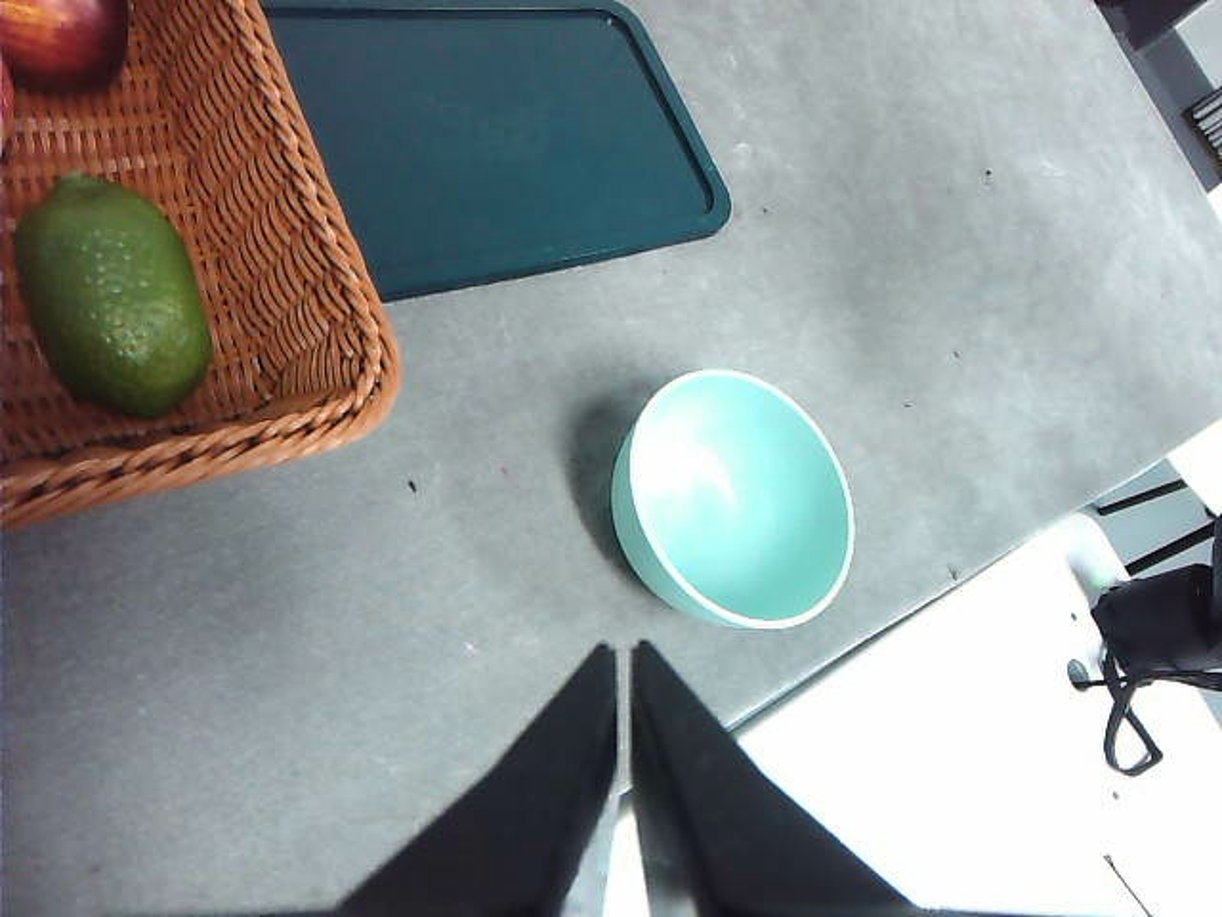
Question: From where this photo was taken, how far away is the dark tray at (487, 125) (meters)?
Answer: Its depth is about 0.459 m.

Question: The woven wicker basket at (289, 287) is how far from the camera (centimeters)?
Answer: The woven wicker basket at (289, 287) sits about 33.4 cm away.

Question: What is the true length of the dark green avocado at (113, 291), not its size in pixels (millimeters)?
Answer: Roughly 86 mm.

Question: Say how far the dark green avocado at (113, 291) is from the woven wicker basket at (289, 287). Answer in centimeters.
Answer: I'd say 6.8 cm.

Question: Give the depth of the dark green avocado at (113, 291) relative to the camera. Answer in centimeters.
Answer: Estimated at 27.6 cm.

